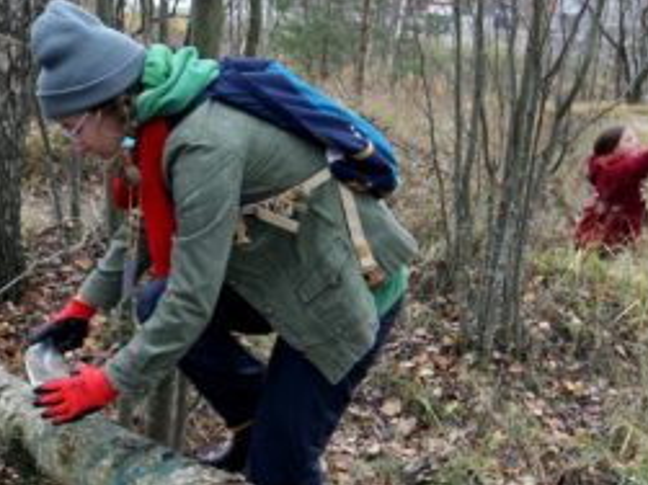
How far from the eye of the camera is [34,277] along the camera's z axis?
499 cm

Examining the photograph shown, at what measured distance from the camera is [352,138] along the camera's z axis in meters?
2.63

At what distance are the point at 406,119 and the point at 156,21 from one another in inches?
179

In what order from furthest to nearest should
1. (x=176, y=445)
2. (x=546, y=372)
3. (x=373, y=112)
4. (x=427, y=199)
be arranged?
(x=373, y=112), (x=427, y=199), (x=546, y=372), (x=176, y=445)

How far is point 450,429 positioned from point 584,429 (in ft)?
2.00

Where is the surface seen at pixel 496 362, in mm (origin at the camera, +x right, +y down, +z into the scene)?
(805, 563, 5048)

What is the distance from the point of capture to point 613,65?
17.1 metres

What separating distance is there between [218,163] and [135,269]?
30.6 inches

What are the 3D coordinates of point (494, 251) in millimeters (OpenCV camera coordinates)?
(776, 47, 5003)

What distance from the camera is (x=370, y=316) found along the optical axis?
2712 mm

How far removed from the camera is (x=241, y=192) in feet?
8.35

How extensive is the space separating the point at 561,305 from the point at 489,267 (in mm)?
693

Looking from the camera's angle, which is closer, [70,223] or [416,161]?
[70,223]

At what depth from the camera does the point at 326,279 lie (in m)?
2.65

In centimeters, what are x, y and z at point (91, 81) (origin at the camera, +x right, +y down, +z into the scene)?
(-51, -35, 238)

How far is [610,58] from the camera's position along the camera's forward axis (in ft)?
62.0

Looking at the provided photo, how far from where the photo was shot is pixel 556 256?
19.7ft

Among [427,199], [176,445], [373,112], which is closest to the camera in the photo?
[176,445]

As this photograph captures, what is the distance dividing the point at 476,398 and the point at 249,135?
2475 millimetres

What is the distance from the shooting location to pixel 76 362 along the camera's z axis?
4.32 metres

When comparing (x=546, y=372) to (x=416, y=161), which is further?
(x=416, y=161)

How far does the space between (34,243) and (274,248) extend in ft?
9.86

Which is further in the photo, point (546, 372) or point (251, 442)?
point (546, 372)
